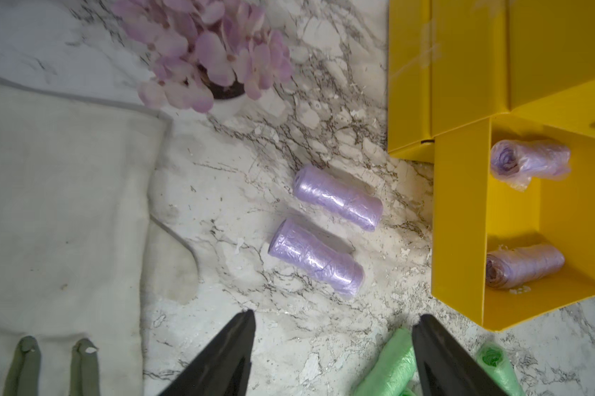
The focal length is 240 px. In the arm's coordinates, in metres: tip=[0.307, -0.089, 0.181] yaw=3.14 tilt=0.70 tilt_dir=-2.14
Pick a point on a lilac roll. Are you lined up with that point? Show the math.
Lilac roll: at (296, 247)
Where the gripper would land if lowered straight down: (265, 257)
Error right in the image ≈ 0.024 m
Error up in the image ≈ 0.012 m
Image right, in the arm's axes = (cos(yaw), sin(yaw)) = (cos(3.14), sin(3.14)) = (-1.000, 0.002)
Image up, in the arm's axes = (-sin(yaw), cos(yaw)) = (-0.002, -1.000)
Move = error right × image right + error up × image up = 0.024 × (-1.000, 0.002) + 0.012 × (-0.002, -1.000) = (-0.024, -0.012) m
New position = tip + move = (0.307, -0.089) + (-0.024, -0.012) = (0.283, -0.101) m
Distance to move = √((-0.024)² + (-0.012)²) = 0.027 m
Lined up (within 0.02 m)? 0.027 ≥ 0.02, so no
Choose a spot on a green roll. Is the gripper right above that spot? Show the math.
Green roll: at (386, 382)
Where the gripper would land if lowered straight down: (265, 257)
Error right in the image ≈ 0.125 m
Error up in the image ≈ -0.129 m
Image right, in the arm's axes = (cos(yaw), sin(yaw)) = (cos(3.14), sin(3.14)) = (-1.000, 0.002)
Image up, in the arm's axes = (-sin(yaw), cos(yaw)) = (-0.002, -1.000)
Move = error right × image right + error up × image up = 0.125 × (-1.000, 0.002) + (-0.129) × (-0.002, -1.000) = (-0.125, 0.129) m
New position = tip + move = (0.307, -0.089) + (-0.125, 0.129) = (0.182, 0.040) m
Distance to move = √((-0.125)² + 0.129²) = 0.180 m
Lined up (within 0.02 m)? 0.180 ≥ 0.02, so no
